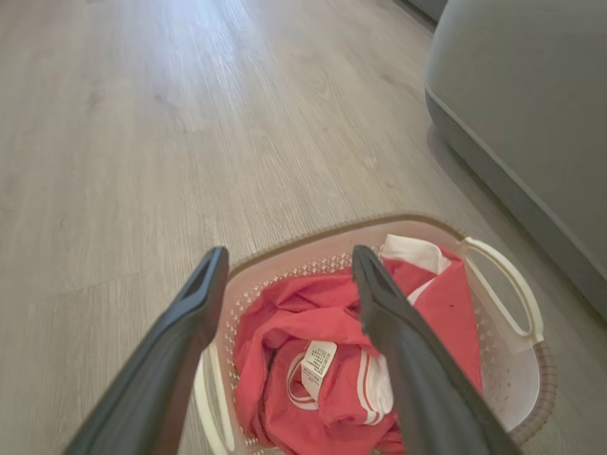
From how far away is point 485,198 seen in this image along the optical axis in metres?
0.553

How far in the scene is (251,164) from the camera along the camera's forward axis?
61.8 cm

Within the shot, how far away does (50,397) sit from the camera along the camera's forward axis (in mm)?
405

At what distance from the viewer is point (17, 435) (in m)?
0.381

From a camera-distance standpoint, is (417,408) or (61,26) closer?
(417,408)

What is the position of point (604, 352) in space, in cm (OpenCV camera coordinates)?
(41.4, 17.3, 41.5)

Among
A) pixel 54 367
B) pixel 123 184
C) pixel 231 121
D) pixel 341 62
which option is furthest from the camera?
pixel 341 62

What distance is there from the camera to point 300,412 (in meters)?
0.294

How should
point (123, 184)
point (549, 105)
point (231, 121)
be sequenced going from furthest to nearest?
point (231, 121)
point (123, 184)
point (549, 105)

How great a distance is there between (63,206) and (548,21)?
0.801 metres

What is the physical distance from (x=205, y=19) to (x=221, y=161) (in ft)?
2.200

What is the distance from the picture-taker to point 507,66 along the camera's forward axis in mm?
381

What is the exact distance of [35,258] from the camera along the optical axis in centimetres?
51.8

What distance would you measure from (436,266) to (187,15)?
3.738 feet

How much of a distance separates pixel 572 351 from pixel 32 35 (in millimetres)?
1640

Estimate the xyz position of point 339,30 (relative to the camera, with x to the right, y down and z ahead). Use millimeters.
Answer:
(107, -589, 895)

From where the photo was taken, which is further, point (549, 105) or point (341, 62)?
point (341, 62)

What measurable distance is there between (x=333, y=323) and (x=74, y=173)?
632mm

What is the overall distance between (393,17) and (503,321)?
980 mm

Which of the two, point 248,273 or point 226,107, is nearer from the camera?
point 248,273

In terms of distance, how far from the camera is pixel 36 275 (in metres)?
0.502

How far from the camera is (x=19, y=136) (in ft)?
2.272

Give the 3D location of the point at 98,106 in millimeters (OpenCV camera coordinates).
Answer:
(-513, -303, 739)
